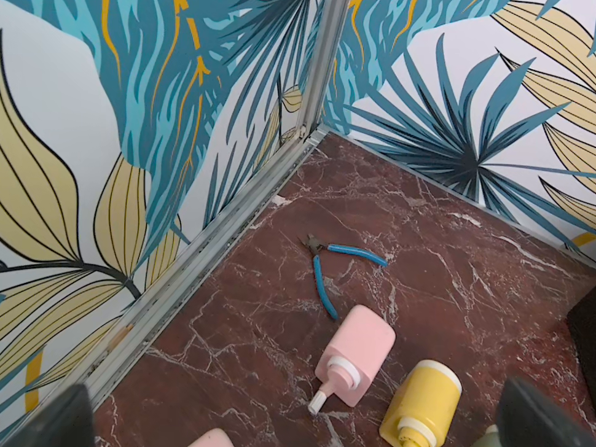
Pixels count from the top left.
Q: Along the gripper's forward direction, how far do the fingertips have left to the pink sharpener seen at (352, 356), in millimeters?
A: Approx. 225 millimeters
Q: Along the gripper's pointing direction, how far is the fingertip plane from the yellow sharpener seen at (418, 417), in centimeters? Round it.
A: Approx. 18 centimeters
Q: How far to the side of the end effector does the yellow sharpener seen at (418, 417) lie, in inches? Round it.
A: Right by 4 inches
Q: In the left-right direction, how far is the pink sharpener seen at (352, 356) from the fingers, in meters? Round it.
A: Right by 0.06 meters
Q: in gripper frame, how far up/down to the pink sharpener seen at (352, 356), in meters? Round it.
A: Down by 0.26 meters
